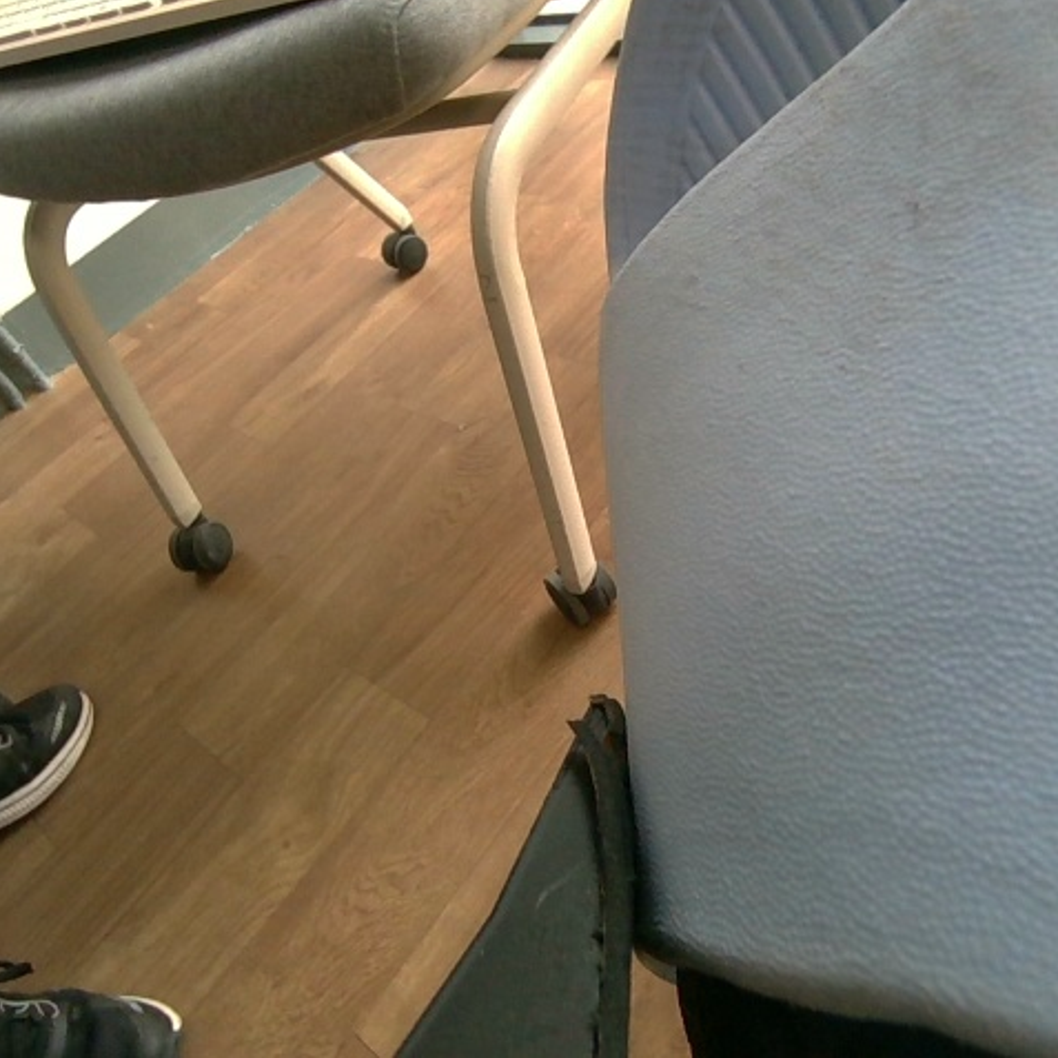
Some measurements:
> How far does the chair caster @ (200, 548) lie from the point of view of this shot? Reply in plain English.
It's roughly 35.0 inches from the lens.
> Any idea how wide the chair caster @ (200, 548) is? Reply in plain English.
Just about 2.3 inches.
